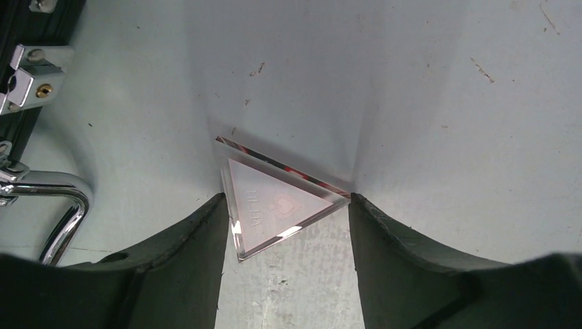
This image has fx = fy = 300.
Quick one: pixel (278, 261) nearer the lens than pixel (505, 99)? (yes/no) No.
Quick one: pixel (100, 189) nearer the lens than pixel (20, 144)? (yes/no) No.
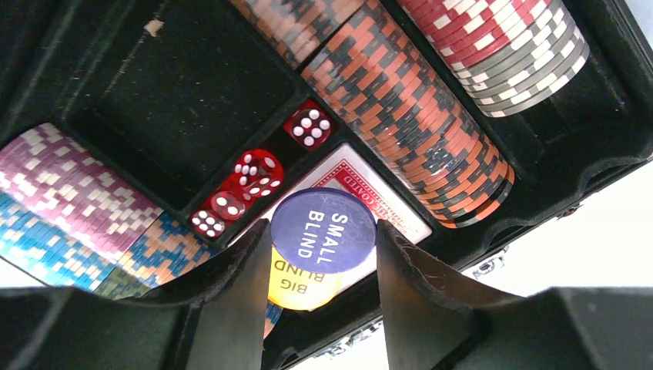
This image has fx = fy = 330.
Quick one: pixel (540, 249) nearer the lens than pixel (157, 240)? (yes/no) No.
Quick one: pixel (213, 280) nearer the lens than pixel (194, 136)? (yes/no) Yes.
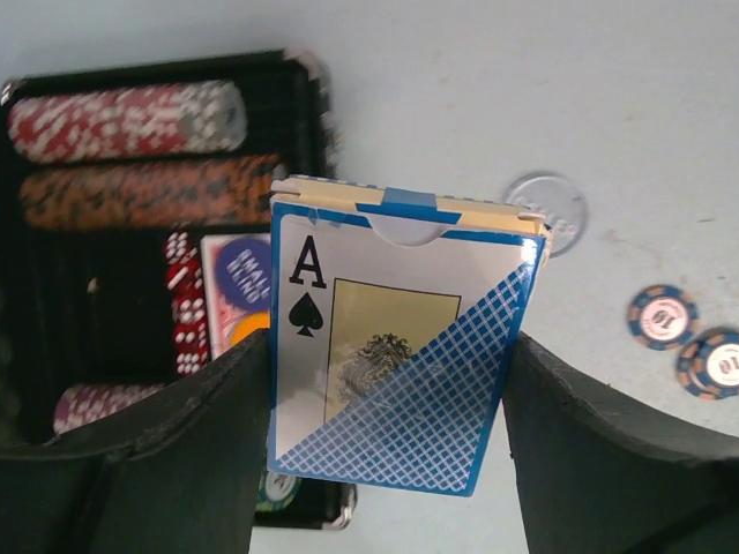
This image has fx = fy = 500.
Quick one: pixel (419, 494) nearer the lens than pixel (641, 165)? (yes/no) No.
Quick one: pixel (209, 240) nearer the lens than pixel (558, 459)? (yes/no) No.
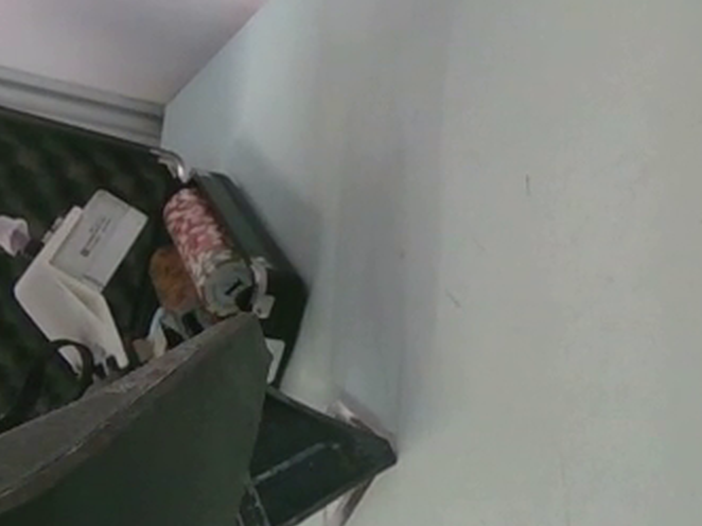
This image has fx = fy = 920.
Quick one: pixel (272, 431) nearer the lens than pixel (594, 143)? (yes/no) No.
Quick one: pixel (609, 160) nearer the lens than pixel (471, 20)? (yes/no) Yes.
